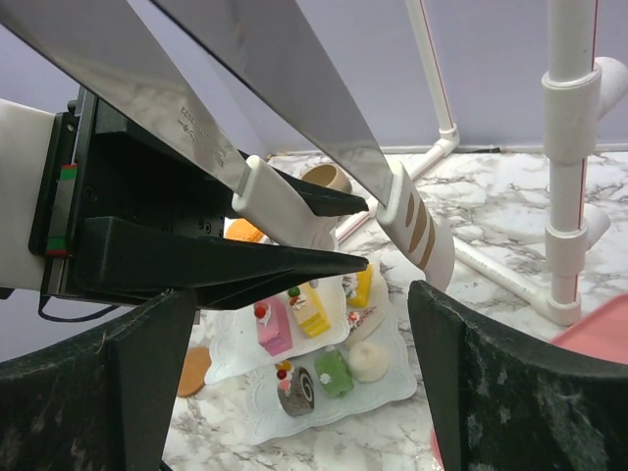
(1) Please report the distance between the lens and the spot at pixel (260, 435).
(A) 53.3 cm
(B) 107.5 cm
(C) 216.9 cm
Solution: (A) 53.3 cm
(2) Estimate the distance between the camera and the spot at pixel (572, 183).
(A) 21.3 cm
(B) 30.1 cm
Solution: (B) 30.1 cm
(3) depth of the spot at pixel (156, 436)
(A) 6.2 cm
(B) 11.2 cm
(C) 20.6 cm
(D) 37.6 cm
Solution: (B) 11.2 cm
